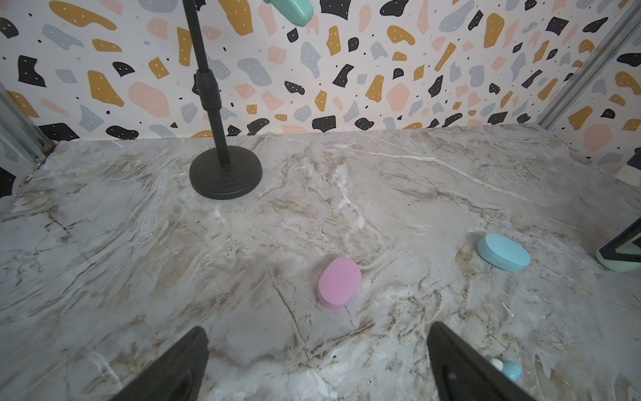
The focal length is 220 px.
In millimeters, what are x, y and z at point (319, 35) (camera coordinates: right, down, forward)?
(4, -283, 390)

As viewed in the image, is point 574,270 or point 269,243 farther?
point 574,270

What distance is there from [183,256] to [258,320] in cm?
12.6

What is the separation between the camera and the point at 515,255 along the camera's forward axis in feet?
1.011

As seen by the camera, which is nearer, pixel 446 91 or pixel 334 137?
pixel 334 137

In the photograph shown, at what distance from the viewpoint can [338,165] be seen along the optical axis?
427mm

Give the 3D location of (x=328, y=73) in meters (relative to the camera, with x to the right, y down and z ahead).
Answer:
(0.023, -0.250, 0.440)

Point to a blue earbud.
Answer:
(510, 369)

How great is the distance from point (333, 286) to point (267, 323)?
0.081 m

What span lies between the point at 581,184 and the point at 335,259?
0.580 meters

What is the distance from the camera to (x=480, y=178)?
44.8 centimetres

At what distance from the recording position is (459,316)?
10.69 inches

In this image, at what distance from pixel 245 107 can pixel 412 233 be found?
1.253 ft

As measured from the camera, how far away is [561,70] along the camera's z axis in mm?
554

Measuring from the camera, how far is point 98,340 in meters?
0.221

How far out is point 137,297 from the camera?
0.248 meters

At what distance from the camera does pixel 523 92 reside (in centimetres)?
57.9

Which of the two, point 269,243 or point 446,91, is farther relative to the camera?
point 446,91
